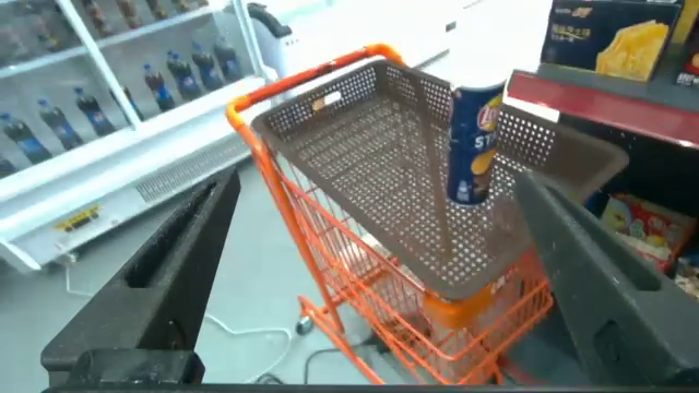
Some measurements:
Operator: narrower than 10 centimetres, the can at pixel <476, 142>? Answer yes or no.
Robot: Yes
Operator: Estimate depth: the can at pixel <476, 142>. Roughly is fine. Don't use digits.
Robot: Forty-six centimetres
